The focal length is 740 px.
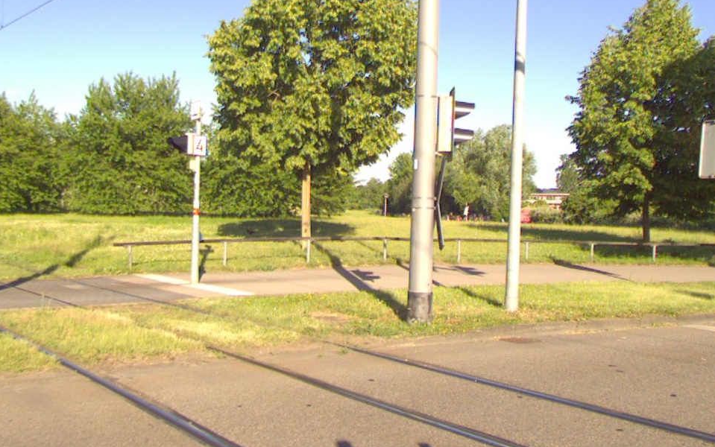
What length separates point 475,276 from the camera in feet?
56.6

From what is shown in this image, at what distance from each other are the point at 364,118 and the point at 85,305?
11.0 meters

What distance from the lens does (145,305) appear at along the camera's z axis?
37.7ft

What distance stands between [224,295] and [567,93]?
18982 millimetres

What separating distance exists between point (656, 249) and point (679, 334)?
16523 millimetres

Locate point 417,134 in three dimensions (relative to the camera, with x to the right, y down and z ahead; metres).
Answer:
(0.80, -1.19, 10.38)

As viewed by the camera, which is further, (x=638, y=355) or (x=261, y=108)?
(x=261, y=108)

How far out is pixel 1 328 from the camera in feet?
28.0

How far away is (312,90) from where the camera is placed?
18.9 metres

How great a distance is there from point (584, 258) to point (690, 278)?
4209mm

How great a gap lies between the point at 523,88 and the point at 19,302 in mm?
8336

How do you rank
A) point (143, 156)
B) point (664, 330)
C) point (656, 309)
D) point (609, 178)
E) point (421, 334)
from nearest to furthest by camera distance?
1. point (421, 334)
2. point (664, 330)
3. point (656, 309)
4. point (609, 178)
5. point (143, 156)

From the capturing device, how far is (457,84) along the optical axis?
10461 mm

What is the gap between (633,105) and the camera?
24385 mm

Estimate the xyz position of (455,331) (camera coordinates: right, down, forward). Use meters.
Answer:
(1.20, 1.30, 9.56)

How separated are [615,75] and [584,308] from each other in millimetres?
15654

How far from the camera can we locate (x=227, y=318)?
10.0 metres

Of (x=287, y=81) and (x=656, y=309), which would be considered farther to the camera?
(x=287, y=81)

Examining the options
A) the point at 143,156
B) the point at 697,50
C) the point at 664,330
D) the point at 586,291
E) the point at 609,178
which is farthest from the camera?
the point at 143,156

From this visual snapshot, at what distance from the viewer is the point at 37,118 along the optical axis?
45777 mm

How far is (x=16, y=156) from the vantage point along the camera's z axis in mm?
45614

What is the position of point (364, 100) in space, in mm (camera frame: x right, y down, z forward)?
(133, -3219, 20182)

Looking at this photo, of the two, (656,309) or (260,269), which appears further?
(260,269)
